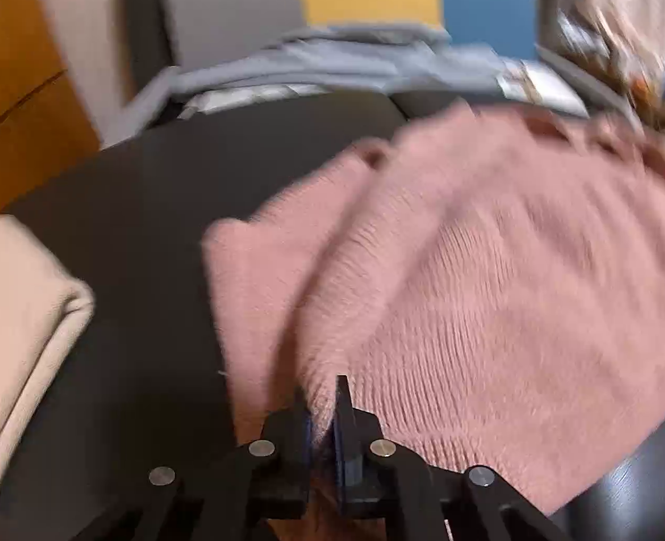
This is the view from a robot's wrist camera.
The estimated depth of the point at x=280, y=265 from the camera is 179 millimetres.
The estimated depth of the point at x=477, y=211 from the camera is 171 millimetres.
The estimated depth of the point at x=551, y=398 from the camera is 113 millimetres.
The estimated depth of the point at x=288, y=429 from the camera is 81 millimetres.
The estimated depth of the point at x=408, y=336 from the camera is 130 millimetres.
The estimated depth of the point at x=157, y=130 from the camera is 414 millimetres.
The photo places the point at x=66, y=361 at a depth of 176 millimetres.
